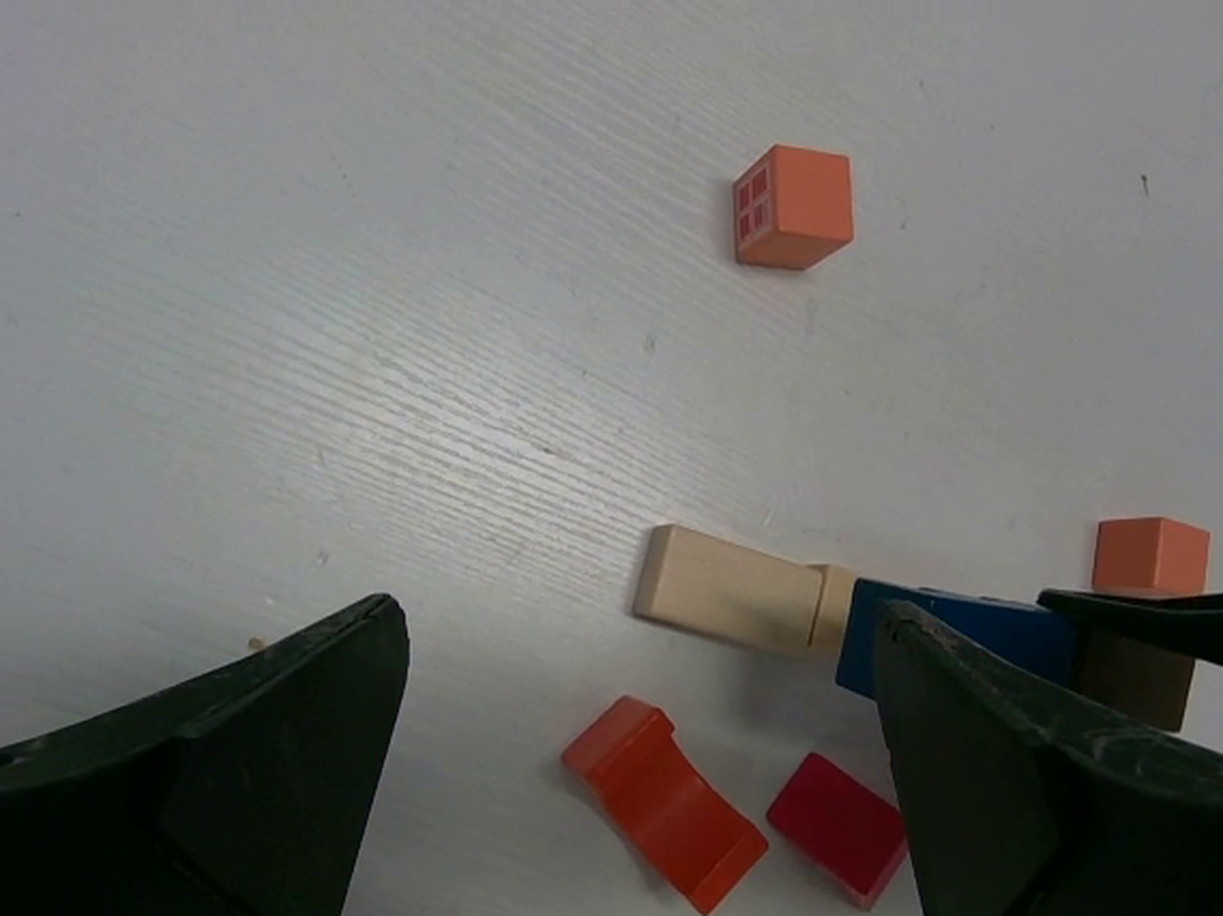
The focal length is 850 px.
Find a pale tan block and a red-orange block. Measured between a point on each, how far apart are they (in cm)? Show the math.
Pale tan block: pixel (713, 588), depth ≈ 27.3 cm
Red-orange block: pixel (685, 826), depth ≈ 26.3 cm
Difference in the image plane ≈ 7.4 cm
Depth difference = 27.3 − 26.3 = 1.0 cm
Distance = √(difference in the image plane² + depth difference²) = √(7.4² + 1.0²) = 7.5 cm
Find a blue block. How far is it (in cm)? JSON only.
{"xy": [1033, 638], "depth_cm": 22.8}
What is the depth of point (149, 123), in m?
0.232
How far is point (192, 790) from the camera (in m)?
0.085
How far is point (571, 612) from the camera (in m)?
0.270
